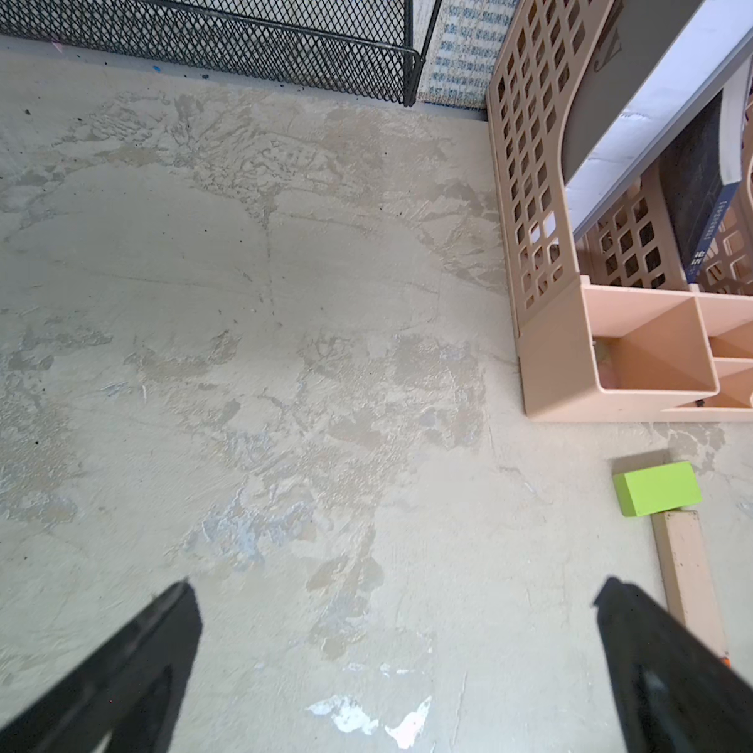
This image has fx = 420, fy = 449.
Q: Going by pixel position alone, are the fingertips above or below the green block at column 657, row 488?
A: The fingertips appear below the green block at column 657, row 488 in the image.
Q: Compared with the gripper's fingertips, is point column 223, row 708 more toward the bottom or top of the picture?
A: Point column 223, row 708 is nearer the bottom of the picture than the gripper's fingertips.
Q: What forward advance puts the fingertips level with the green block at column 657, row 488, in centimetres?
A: 17.9 cm along the approach axis.
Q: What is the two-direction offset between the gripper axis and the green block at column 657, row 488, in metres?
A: The gripper should go 0.183 m right and 0.129 m down.
